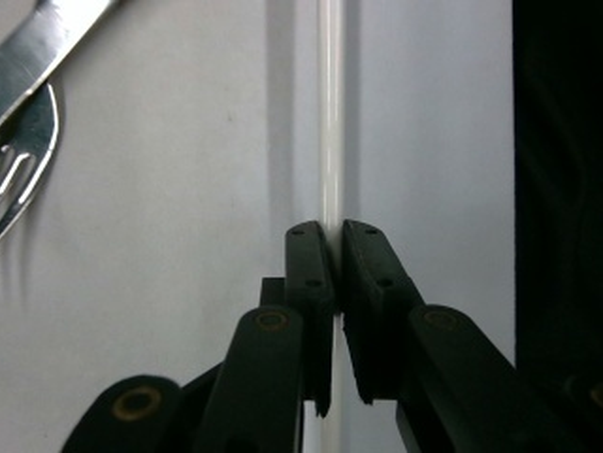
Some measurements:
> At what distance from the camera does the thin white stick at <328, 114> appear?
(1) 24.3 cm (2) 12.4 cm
2
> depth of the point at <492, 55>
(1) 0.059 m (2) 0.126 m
2
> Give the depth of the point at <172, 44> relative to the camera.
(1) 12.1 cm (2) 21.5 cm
1
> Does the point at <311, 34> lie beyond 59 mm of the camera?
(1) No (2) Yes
2
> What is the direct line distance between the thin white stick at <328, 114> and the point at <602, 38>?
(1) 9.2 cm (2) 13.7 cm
2
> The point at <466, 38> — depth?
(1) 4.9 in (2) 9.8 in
1
